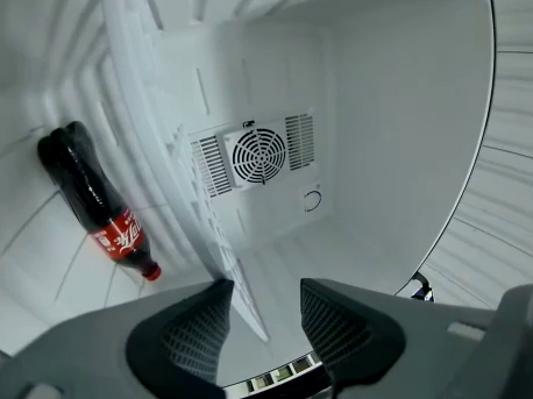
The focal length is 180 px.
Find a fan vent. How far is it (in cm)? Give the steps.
Position in the image: (260, 152)
Opposite edges: (259, 128), (259, 183)
Span in the image = 183 - 128 = 55 px
Real span ≈ 8.2 cm
Depth = focal length · real span / span in the image = 180 · 8.2 / 55 = 26.8 cm
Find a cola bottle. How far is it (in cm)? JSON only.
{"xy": [122, 243], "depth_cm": 17.8}
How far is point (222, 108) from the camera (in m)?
0.205
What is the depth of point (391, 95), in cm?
15.9
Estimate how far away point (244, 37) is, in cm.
16.7
